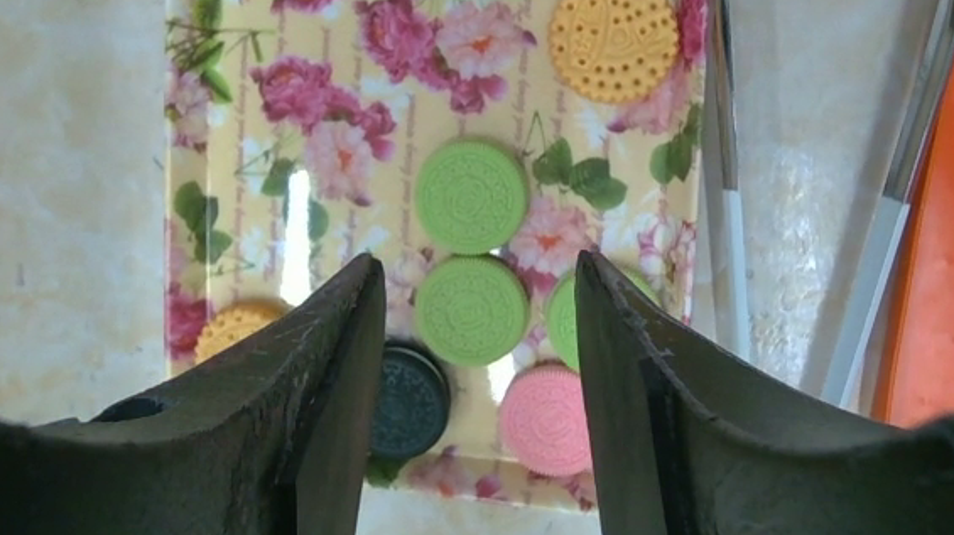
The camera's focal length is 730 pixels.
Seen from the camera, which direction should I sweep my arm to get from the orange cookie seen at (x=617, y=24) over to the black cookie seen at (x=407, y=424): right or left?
left
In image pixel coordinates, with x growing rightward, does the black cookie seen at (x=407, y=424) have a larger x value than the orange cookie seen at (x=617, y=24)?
no
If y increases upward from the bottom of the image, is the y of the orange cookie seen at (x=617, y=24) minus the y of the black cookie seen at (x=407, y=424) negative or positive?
positive
